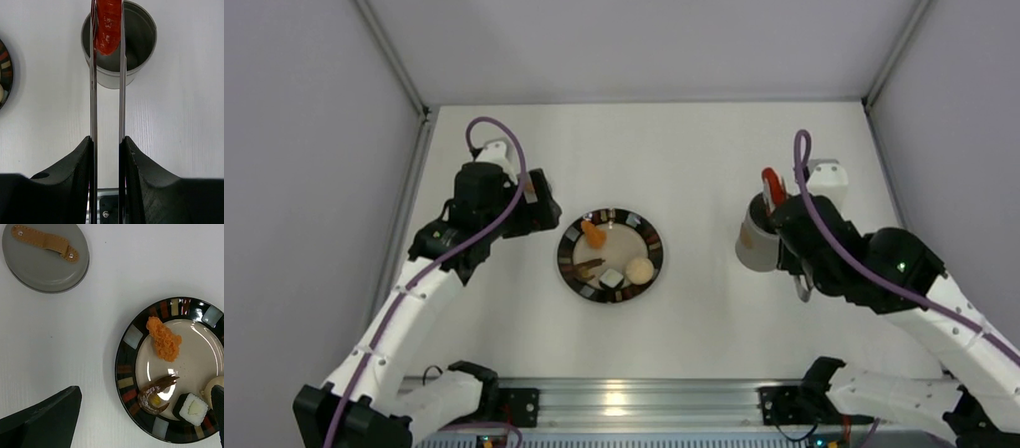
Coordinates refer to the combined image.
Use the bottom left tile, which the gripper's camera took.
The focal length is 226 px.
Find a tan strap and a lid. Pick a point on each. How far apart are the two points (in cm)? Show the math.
Tan strap: pixel (44, 241), depth ≈ 28.4 cm
Lid: pixel (41, 269), depth ≈ 29.2 cm
Difference across the image ≈ 3.5 cm
Depth difference = 29.2 - 28.4 = 0.8 cm
Total distance = √(difference across the image² + depth difference²) = √(3.5² + 0.8²) = 3.6 cm
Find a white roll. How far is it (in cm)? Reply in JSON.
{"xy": [193, 408], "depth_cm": 33.5}
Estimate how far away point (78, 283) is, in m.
0.322
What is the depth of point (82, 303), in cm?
32.5
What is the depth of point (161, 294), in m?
0.359
